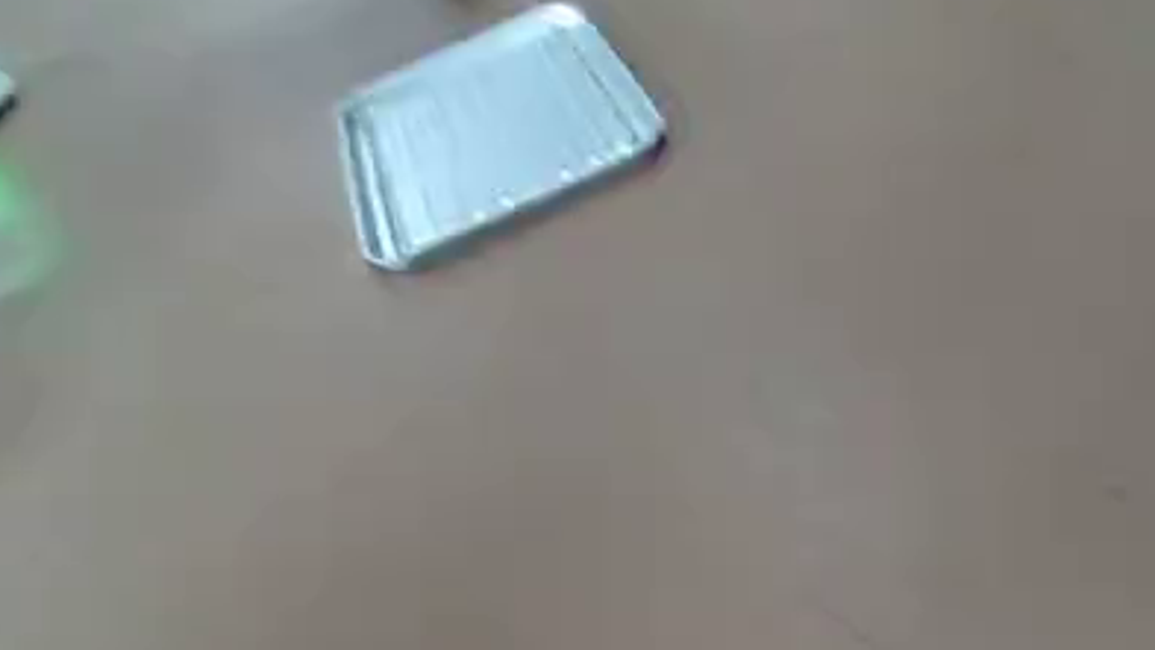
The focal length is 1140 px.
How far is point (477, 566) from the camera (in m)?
0.485
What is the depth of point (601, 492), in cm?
49.5
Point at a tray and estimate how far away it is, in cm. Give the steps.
Position in the image: (521, 116)
Endpoints: (349, 194), (628, 67)
Span in pixels = sqrt((628 - 349)**2 + (194 - 67)**2) = 307 px
Real span ~ 20.3 cm
Depth = focal length * real span / span in pixels = 1140 * 20.3 / 307 = 75.4 cm
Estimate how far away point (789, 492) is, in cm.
46.1
